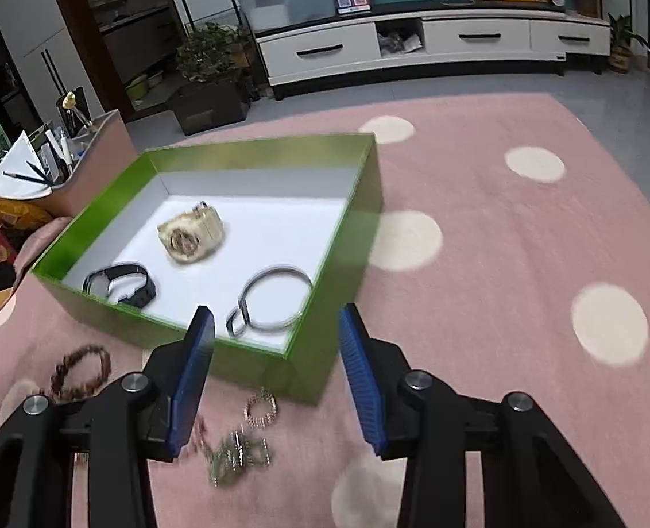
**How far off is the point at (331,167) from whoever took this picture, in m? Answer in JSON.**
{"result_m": 0.317}

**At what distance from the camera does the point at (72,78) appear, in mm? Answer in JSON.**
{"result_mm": 1905}

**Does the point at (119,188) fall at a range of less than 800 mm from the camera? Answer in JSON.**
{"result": true}

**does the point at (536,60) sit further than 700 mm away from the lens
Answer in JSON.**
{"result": true}

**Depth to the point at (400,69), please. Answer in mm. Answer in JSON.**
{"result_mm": 1589}

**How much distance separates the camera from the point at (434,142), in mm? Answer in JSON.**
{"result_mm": 385}

